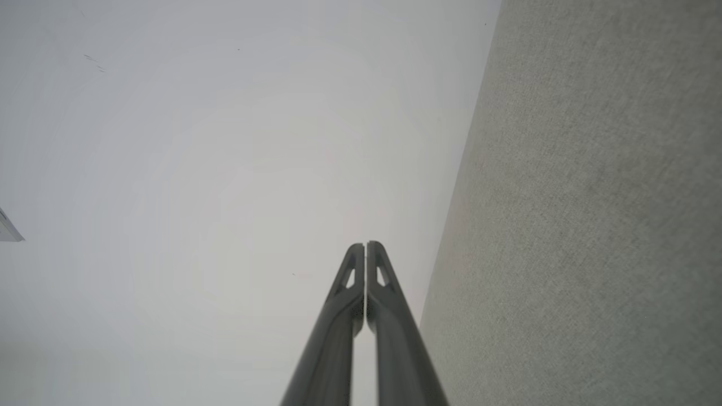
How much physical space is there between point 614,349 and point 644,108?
126 mm

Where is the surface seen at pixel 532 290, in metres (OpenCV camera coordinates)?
(0.132, 0.068, 0.211)

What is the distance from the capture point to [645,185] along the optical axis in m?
0.128

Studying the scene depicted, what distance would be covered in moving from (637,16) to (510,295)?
20.7 centimetres

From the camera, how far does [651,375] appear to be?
12.4cm

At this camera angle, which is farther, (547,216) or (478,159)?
(478,159)

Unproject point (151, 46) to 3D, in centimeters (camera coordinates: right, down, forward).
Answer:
(-32.9, -24.6, 42.5)

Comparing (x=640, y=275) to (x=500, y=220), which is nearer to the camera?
(x=640, y=275)

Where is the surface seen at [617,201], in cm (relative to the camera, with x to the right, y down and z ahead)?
(13.7, 0.0, 14.3)

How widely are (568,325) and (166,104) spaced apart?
0.599 metres

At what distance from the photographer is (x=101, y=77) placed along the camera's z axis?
17.28 inches

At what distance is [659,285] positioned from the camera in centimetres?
12.2

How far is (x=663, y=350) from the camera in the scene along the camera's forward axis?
0.391 ft

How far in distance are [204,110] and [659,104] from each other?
549mm

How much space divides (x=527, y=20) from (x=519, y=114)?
0.083 metres

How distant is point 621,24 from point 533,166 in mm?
101

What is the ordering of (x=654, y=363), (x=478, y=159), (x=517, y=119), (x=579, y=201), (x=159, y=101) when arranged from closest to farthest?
1. (x=654, y=363)
2. (x=579, y=201)
3. (x=517, y=119)
4. (x=478, y=159)
5. (x=159, y=101)

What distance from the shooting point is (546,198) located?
199 mm

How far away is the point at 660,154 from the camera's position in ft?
0.398

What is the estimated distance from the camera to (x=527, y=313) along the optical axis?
216mm

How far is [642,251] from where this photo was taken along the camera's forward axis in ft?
0.425

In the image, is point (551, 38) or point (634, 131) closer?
point (634, 131)

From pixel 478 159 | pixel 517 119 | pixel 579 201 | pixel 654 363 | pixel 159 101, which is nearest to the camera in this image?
pixel 654 363
